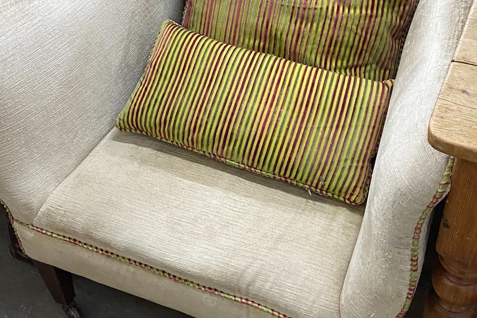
Q1. Estimate depth: the armchair armrest at (407, 134). (Unit: feet) Answer in JSON.
A1. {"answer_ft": 4.4}

Q2. Say how far the armchair armrest at (407, 134) is from the armchair seat cushion at (208, 227). (Unit: feet) Answer in JSON.
A2. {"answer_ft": 1.3}

Q3. Compute the depth of the small striped bolster cushion at (260, 113) in camera coordinates. (Unit: feet) Answer in JSON.
A3. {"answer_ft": 5.2}

Q4. Give the true size of the small striped bolster cushion at (260, 113) along its longest axis. (Unit: feet) Answer in JSON.
A4. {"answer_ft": 1.4}

